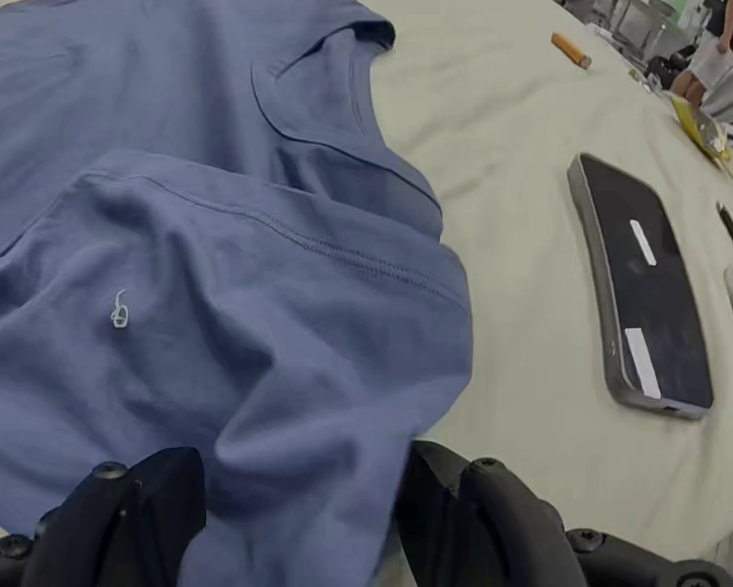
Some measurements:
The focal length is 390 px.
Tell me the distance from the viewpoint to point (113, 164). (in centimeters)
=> 14.9
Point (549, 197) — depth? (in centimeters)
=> 21.0
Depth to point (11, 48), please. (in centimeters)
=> 20.4
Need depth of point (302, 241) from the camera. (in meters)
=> 0.141
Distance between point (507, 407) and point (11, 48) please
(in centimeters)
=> 46.2
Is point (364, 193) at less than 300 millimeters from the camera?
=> yes
